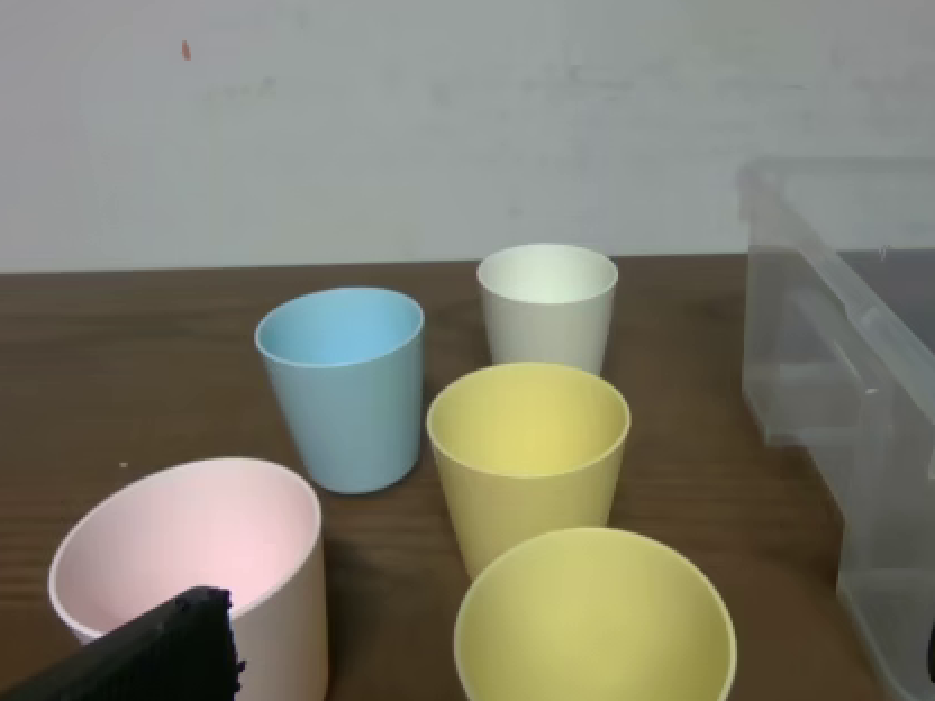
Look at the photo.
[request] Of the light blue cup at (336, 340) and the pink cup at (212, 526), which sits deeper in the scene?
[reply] the light blue cup
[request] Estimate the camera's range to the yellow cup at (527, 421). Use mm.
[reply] 318 mm
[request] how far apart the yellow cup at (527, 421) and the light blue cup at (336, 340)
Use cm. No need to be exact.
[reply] 11 cm
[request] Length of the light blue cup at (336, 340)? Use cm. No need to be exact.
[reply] 10 cm
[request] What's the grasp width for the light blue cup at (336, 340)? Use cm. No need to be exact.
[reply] 7 cm
